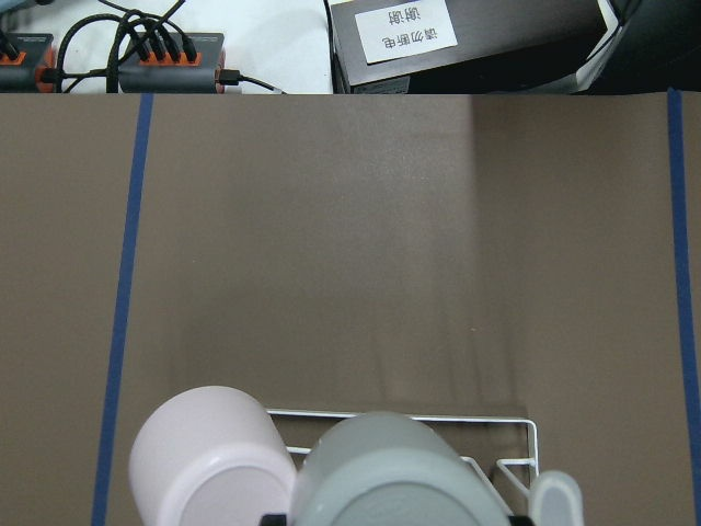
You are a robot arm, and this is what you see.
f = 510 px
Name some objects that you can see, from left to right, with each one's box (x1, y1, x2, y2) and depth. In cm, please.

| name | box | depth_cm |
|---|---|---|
| black box | [0, 33, 54, 93] | 47.9 |
| black box | [118, 33, 225, 93] | 47.5 |
| pink cup | [129, 386, 296, 526] | 19.2 |
| black box | [332, 0, 607, 93] | 43.3 |

